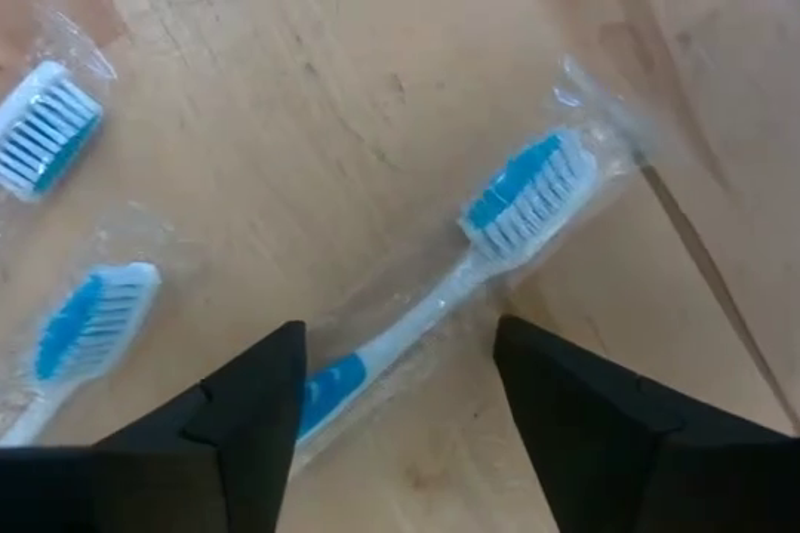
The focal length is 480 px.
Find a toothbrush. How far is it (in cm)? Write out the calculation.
Location: (92, 327)
Opposite edges: (42, 333), (103, 374)
Span in pixels = √((103 − 42)² + (374 − 333)²) = 73 px
Real span ≈ 1.5 cm
Distance = focal length × real span / span in pixels = 480 × 1.5 / 73 = 9.9 cm
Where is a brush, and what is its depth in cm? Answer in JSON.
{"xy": [540, 191], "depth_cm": 9.4}
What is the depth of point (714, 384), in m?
0.097
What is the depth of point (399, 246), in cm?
10.0
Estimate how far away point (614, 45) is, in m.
0.097
